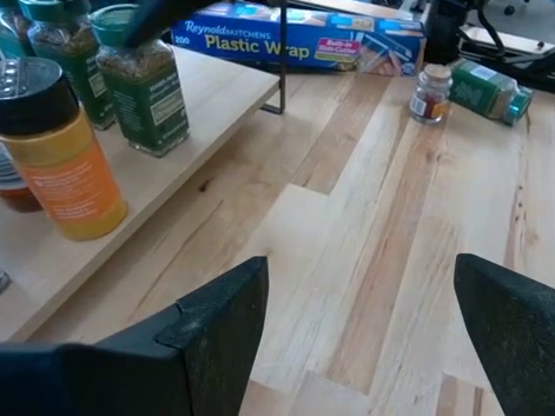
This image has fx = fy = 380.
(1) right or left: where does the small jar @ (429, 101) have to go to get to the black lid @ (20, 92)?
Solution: left
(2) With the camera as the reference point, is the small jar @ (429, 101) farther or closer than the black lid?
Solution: farther
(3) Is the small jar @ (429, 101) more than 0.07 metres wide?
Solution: no
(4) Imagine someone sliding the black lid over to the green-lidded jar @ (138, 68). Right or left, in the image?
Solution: right
